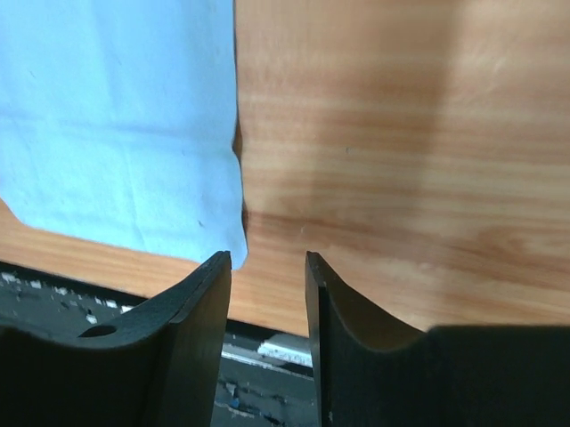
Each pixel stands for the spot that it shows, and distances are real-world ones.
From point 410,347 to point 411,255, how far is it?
0.392 feet

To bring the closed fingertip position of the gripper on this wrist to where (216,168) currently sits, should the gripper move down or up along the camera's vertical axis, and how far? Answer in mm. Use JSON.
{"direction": "up", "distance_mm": 37}

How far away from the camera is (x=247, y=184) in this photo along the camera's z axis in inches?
6.26

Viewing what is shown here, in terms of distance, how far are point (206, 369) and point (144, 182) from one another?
0.10 metres

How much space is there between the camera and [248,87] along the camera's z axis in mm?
138

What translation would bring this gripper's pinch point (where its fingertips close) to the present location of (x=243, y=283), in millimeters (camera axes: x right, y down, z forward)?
(-13, 16, 40)

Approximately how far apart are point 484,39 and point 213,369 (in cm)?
12.5

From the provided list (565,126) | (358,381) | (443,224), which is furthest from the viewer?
(443,224)

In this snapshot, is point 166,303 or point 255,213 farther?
point 255,213

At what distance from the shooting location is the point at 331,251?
0.536ft

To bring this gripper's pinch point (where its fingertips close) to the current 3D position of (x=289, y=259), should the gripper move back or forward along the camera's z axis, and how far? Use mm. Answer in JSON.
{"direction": "forward", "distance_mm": 23}

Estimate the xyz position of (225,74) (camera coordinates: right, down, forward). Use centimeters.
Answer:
(-2.1, -5.0, 13.8)

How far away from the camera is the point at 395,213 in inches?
5.75

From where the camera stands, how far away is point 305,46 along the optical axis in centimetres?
12.5

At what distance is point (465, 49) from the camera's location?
4.44 inches

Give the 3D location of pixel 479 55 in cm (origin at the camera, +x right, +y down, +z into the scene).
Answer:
(5.8, -4.7, 11.3)

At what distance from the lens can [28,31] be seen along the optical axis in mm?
152

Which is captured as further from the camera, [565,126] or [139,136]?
[139,136]

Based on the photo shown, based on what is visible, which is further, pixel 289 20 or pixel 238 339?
pixel 238 339

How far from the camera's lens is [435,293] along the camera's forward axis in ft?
0.52

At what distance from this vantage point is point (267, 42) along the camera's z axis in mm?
128

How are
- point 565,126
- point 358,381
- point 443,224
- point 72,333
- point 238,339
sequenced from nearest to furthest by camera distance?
point 358,381
point 565,126
point 443,224
point 238,339
point 72,333

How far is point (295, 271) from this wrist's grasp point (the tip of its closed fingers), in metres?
0.03

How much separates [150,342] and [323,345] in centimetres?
3.9

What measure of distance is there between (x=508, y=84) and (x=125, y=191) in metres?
0.16

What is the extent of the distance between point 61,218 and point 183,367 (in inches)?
6.38

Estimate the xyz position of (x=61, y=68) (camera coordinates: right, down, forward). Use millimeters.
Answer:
(-93, -60, 156)
